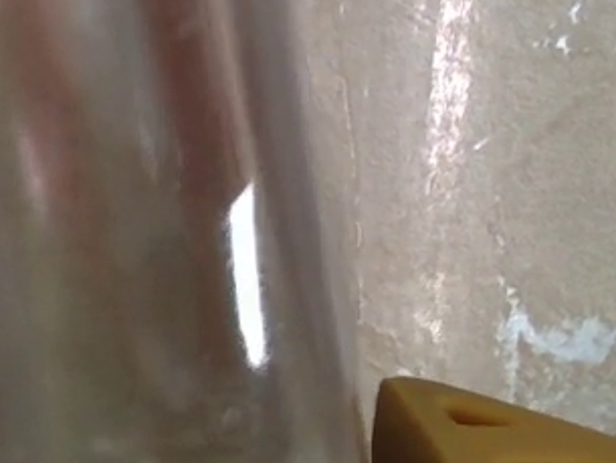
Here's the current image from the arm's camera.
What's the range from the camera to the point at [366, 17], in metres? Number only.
0.120
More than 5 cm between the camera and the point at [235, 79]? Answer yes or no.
Yes
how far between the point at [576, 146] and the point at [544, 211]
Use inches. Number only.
0.4
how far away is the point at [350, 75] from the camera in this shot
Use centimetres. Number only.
12.2
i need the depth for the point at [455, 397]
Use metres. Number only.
0.091
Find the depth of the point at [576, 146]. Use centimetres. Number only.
13.2
